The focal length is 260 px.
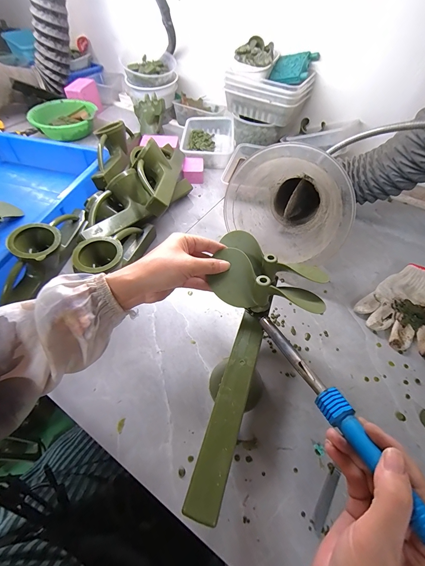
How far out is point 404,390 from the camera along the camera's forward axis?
1.314ft

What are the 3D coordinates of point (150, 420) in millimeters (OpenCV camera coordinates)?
(-86, 193, 369)

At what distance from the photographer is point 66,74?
2.986ft

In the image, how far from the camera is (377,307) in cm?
47.6

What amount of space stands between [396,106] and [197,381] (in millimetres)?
795

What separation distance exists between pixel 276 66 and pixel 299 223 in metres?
0.447

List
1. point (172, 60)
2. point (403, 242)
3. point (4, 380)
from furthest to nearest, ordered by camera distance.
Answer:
1. point (172, 60)
2. point (403, 242)
3. point (4, 380)

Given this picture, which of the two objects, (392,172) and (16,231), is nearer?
(16,231)

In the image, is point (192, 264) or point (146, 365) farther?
point (146, 365)

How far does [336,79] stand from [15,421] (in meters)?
0.949

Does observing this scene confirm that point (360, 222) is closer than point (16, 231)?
No

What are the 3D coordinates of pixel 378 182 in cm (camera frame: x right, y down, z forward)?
(33.7, -20.3, 54.2)

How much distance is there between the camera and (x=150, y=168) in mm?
575

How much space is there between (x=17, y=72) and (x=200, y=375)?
3.540 ft

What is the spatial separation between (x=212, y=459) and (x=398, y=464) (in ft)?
0.525

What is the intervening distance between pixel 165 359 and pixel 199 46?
0.983 meters

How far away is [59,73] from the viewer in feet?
2.982

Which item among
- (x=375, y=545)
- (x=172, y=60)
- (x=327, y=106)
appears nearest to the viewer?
(x=375, y=545)

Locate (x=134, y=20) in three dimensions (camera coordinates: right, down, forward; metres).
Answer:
(-0.279, -0.932, 0.945)

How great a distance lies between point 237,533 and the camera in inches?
11.79

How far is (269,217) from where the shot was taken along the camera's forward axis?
57.3cm

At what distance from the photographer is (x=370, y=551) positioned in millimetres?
172

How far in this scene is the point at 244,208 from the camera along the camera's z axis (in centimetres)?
52.9
